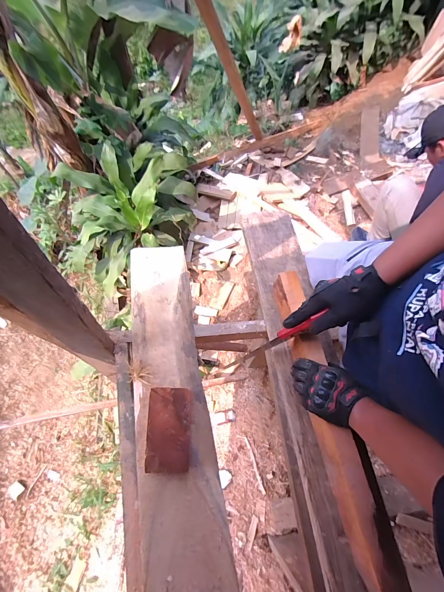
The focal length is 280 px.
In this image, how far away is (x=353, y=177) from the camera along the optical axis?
177.8 cm

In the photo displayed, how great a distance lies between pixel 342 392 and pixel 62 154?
144.5cm

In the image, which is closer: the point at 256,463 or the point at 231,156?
the point at 256,463

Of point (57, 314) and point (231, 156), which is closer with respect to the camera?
point (57, 314)

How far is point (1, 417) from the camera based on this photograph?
1758 millimetres

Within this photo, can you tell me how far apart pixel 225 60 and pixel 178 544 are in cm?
188.8

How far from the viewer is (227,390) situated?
4.460ft

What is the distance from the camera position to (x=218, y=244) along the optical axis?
160.2 cm

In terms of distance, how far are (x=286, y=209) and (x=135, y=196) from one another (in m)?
0.968

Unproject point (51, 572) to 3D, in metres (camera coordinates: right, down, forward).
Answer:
(-0.864, 1.399, 1.401)

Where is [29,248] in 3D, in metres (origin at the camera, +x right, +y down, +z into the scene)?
(-0.248, -0.061, 0.357)

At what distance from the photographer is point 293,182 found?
1835 millimetres

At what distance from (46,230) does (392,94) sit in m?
2.686

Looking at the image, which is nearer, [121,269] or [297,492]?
[297,492]

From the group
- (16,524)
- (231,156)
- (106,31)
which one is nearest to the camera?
(106,31)

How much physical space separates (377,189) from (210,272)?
3.687 ft

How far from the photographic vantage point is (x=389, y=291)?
1.481 feet

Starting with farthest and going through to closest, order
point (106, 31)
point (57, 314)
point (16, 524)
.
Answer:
point (16, 524) > point (106, 31) > point (57, 314)

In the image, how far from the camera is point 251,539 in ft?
3.548

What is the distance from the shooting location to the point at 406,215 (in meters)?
1.276

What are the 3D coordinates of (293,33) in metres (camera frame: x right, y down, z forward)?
(0.489, -1.807, 1.908)

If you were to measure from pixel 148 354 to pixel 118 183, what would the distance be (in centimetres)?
91.7

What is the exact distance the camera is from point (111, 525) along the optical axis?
55.40 inches
